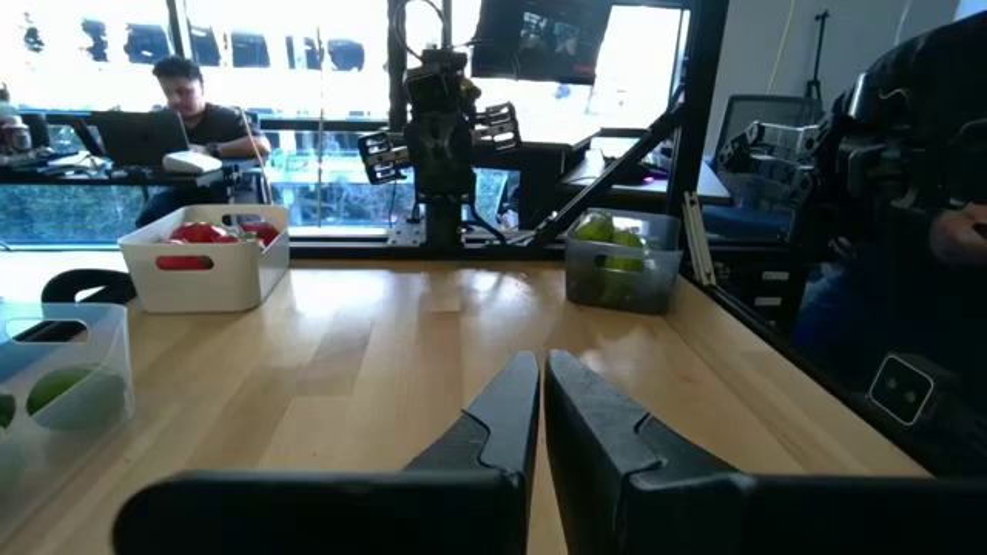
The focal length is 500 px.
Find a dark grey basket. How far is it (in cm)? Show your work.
Pixel: (633, 292)
Opposite edges: (566, 255), (679, 267)
Apparent span = √((679 − 566)² + (267 − 255)²) = 114 px
True span ≈ 13.2 cm
Distance = focal length × true span / apparent span = 500 × 13.2 / 114 = 57.9 cm
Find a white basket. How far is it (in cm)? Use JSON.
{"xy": [227, 287], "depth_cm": 55.6}
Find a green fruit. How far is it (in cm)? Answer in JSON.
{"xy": [594, 230], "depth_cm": 65.8}
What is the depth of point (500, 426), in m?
0.068
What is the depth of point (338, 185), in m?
3.408
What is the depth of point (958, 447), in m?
0.356
